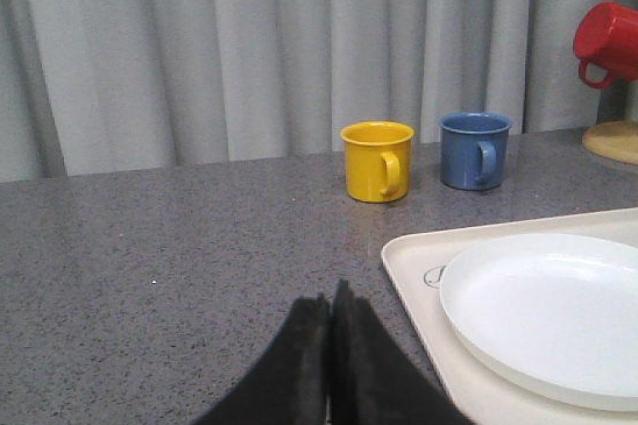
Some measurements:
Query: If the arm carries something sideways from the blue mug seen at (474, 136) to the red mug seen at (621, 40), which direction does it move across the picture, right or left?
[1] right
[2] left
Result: [1] right
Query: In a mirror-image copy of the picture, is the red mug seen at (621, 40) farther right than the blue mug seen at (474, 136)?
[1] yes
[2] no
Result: [2] no
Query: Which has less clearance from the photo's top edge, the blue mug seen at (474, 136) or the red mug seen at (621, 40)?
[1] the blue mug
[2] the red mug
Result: [2] the red mug
